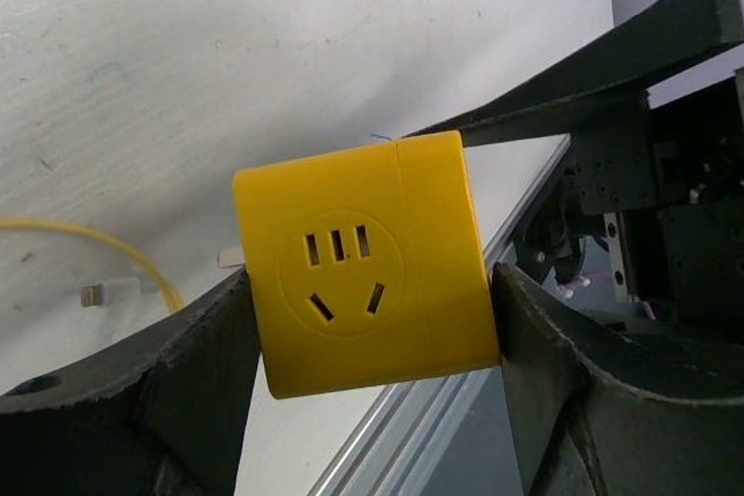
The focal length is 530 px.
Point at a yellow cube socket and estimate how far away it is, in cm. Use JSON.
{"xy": [368, 278], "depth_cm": 12.8}
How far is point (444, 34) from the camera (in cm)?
34.1
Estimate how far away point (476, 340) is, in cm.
12.7
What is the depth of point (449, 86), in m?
0.350
